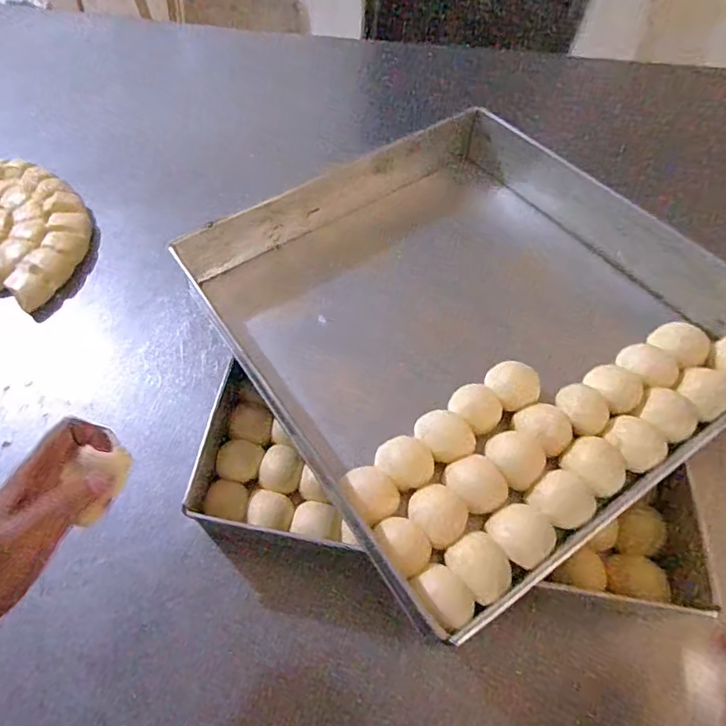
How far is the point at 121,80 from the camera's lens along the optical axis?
116.8 cm

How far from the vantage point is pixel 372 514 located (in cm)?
38.4

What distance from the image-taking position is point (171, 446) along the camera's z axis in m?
0.487

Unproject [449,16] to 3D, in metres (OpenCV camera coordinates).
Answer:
(0.306, -1.278, 1.910)

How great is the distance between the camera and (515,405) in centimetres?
44.8

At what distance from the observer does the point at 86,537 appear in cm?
42.7

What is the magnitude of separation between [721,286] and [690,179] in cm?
57.7

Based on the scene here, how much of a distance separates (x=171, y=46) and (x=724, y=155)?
4.260 feet

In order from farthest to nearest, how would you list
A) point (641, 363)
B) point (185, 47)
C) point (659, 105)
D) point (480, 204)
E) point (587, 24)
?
point (587, 24), point (185, 47), point (659, 105), point (480, 204), point (641, 363)

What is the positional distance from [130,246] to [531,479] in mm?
544

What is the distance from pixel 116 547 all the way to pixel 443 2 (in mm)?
2140

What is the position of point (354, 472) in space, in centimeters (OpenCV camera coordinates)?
(-0.9, 8.7, 39.8)

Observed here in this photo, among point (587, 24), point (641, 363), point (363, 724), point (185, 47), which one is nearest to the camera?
point (363, 724)

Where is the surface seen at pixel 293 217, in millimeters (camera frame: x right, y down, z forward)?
(-80, -159, 548)

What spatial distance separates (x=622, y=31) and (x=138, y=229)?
193.0 cm

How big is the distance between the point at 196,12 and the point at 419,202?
1736 millimetres

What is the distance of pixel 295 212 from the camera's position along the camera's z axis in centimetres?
54.6

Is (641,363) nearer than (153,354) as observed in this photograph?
Yes

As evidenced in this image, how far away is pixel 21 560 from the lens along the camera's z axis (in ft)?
0.864

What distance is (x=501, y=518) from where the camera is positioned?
394 millimetres

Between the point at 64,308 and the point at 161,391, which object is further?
the point at 64,308

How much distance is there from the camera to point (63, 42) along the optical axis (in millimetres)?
1181

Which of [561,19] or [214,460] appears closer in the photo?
[214,460]
